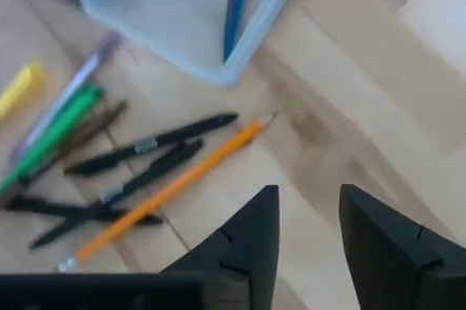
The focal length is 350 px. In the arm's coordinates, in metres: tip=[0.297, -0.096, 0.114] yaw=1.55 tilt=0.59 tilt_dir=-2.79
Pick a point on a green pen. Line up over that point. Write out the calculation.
Green pen: at (89, 94)
Spot straight below the gripper: (346, 208)
Gap right in the image ≈ -0.196 m
Gap up in the image ≈ 0.088 m
Image right, in the arm's axes = (cos(yaw), sin(yaw)) = (cos(1.55), sin(1.55)) = (0.021, 1.000)
Image up, in the arm's axes = (-sin(yaw), cos(yaw)) = (-1.000, 0.021)
Move = gap right × image right + gap up × image up = -0.196 × (0.021, 1.000) + 0.088 × (-1.000, 0.021) = (-0.092, -0.194) m
Goal = tip + move = (0.297, -0.096) + (-0.092, -0.194) = (0.205, -0.290) m
Length of the move = √((-0.092)² + (-0.194)²) = 0.215 m
Lined up already (within 0.02 m)? 0.215 ≥ 0.02, so no
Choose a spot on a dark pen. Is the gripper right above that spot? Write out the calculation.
Dark pen: at (150, 144)
Spot straight below the gripper: (346, 208)
Gap right in the image ≈ -0.139 m
Gap up in the image ≈ 0.046 m
Image right, in the arm's axes = (cos(yaw), sin(yaw)) = (cos(1.55), sin(1.55)) = (0.021, 1.000)
Image up, in the arm's axes = (-sin(yaw), cos(yaw)) = (-1.000, 0.021)
Move = gap right × image right + gap up × image up = -0.139 × (0.021, 1.000) + 0.046 × (-1.000, 0.021) = (-0.049, -0.138) m
Goal = tip + move = (0.297, -0.096) + (-0.049, -0.138) = (0.248, -0.234) m
Length of the move = √((-0.049)² + (-0.138)²) = 0.146 m
Lined up (within 0.02 m)? 0.146 ≥ 0.02, so no
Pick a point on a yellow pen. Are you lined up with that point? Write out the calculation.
Yellow pen: at (30, 77)
Spot straight below the gripper: (346, 208)
Gap right in the image ≈ -0.253 m
Gap up in the image ≈ 0.107 m
Image right, in the arm's axes = (cos(yaw), sin(yaw)) = (cos(1.55), sin(1.55)) = (0.021, 1.000)
Image up, in the arm's axes = (-sin(yaw), cos(yaw)) = (-1.000, 0.021)
Move = gap right × image right + gap up × image up = -0.253 × (0.021, 1.000) + 0.107 × (-1.000, 0.021) = (-0.112, -0.251) m
Goal = tip + move = (0.297, -0.096) + (-0.112, -0.251) = (0.185, -0.347) m
Length of the move = √((-0.112)² + (-0.251)²) = 0.275 m
Lined up (within 0.02 m)? 0.275 ≥ 0.02, so no
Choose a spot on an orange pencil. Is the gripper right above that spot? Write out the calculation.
Orange pencil: at (249, 133)
Spot straight below the gripper: (346, 208)
Gap right in the image ≈ -0.065 m
Gap up in the image ≈ 0.052 m
Image right, in the arm's axes = (cos(yaw), sin(yaw)) = (cos(1.55), sin(1.55)) = (0.021, 1.000)
Image up, in the arm's axes = (-sin(yaw), cos(yaw)) = (-1.000, 0.021)
Move = gap right × image right + gap up × image up = -0.065 × (0.021, 1.000) + 0.052 × (-1.000, 0.021) = (-0.053, -0.064) m
Goal = tip + move = (0.297, -0.096) + (-0.053, -0.064) = (0.244, -0.160) m
Length of the move = √((-0.053)² + (-0.064)²) = 0.083 m
Lined up (within 0.02 m)? 0.083 ≥ 0.02, so no
